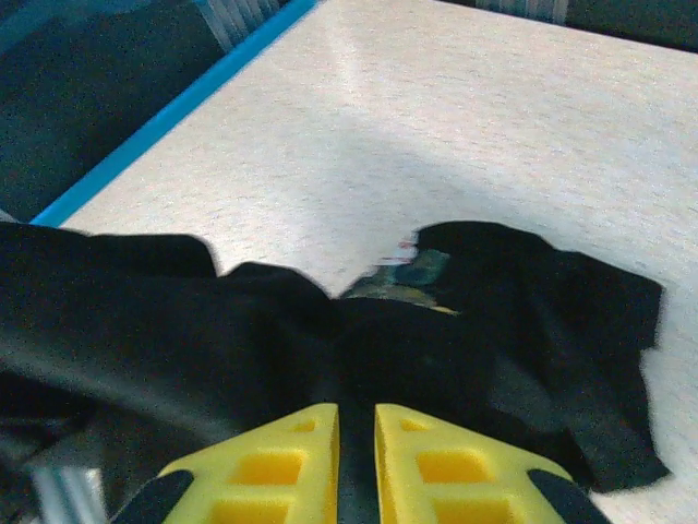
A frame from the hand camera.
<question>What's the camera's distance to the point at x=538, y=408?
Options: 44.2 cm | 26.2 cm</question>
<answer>26.2 cm</answer>
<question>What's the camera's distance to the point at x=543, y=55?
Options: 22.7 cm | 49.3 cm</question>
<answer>49.3 cm</answer>
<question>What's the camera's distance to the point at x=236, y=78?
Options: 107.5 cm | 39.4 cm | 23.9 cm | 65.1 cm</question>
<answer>65.1 cm</answer>
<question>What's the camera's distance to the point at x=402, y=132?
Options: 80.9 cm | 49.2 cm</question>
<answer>49.2 cm</answer>
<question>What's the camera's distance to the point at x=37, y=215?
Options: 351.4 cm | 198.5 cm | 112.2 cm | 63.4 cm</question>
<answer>63.4 cm</answer>
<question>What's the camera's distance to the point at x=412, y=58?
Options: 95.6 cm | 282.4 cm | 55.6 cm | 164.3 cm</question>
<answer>55.6 cm</answer>
